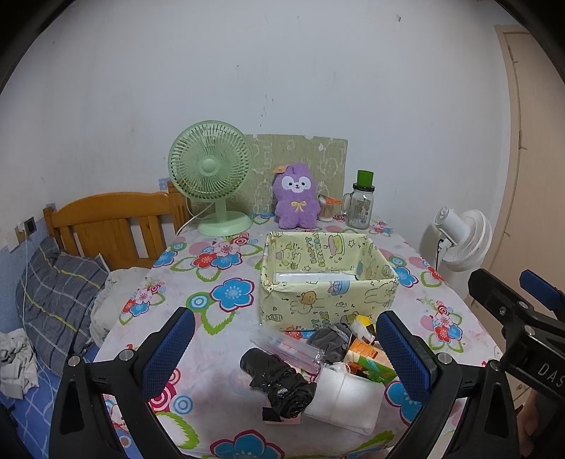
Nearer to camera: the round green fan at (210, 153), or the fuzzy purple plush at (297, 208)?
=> The round green fan.
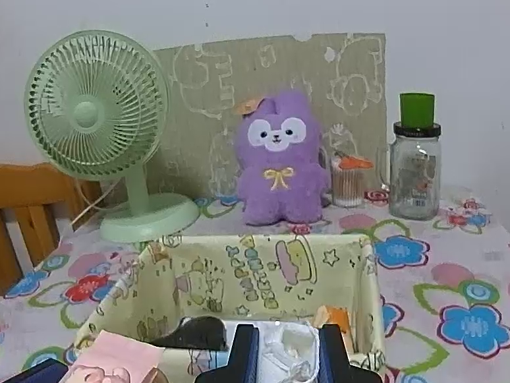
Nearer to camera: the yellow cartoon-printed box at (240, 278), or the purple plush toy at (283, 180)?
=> The yellow cartoon-printed box.
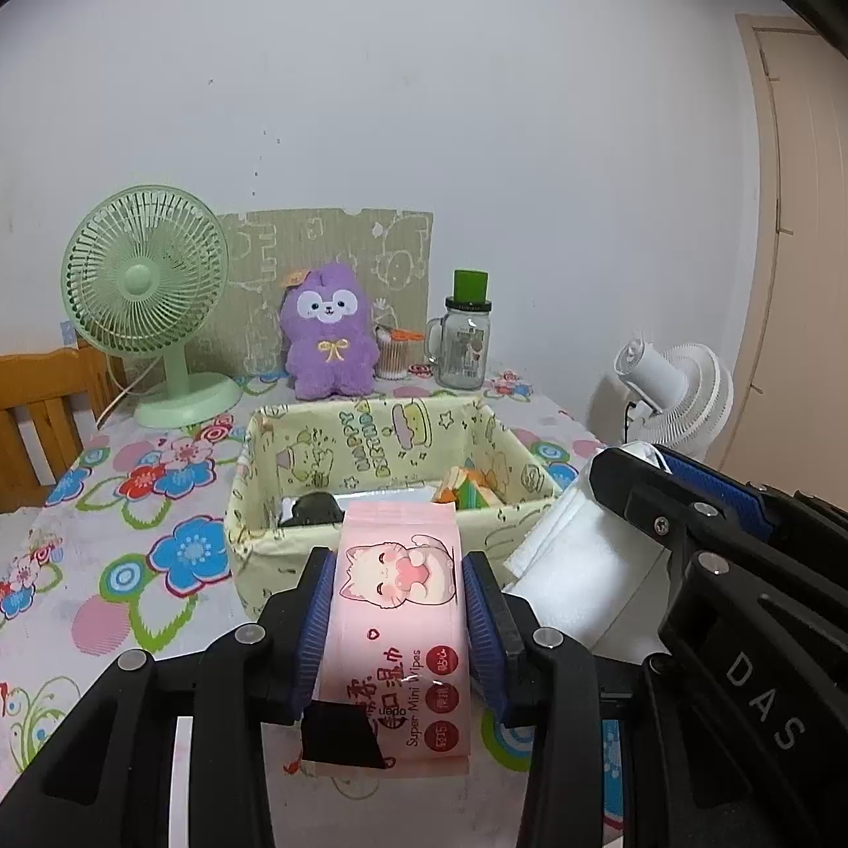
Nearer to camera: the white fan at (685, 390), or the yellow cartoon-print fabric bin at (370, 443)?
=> The yellow cartoon-print fabric bin.
